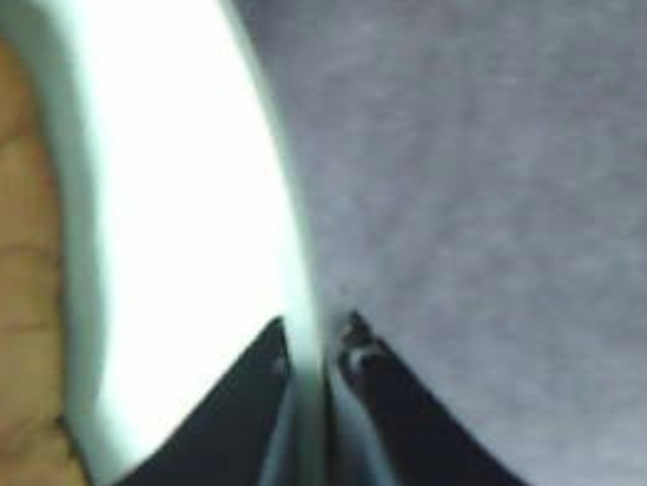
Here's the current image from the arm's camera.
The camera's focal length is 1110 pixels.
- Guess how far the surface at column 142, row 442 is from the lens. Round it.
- 6in
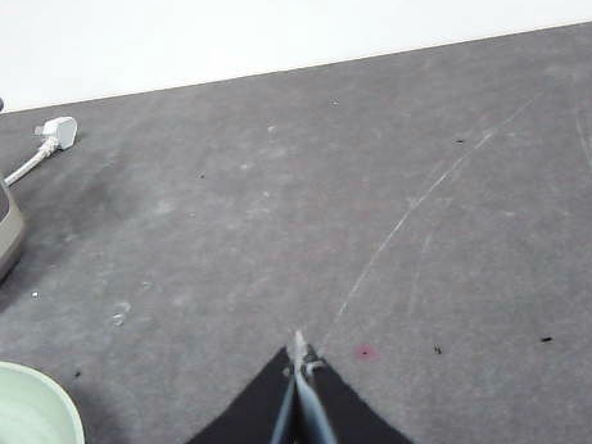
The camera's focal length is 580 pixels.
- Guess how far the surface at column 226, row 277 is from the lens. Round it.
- 15in
